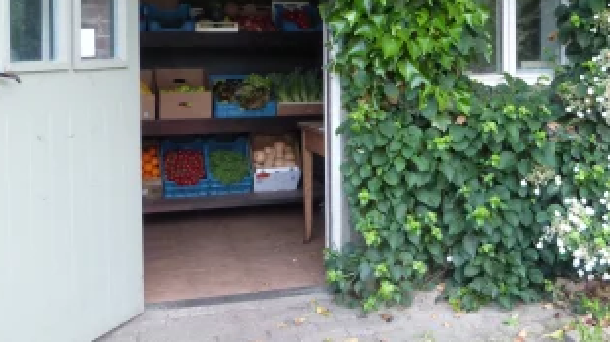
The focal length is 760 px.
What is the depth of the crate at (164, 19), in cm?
506.9
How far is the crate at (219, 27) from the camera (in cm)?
514.6
